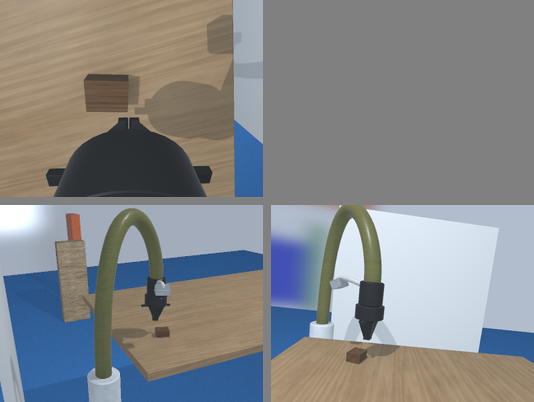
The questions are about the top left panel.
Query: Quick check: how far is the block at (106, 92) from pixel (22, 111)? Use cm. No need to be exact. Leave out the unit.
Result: 12
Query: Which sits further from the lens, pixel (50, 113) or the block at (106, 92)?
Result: pixel (50, 113)
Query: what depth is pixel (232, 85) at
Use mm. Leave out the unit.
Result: 202
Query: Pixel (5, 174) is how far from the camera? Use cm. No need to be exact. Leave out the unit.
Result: 25
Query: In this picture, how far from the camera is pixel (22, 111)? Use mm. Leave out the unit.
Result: 204
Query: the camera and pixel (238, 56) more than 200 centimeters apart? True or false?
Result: False
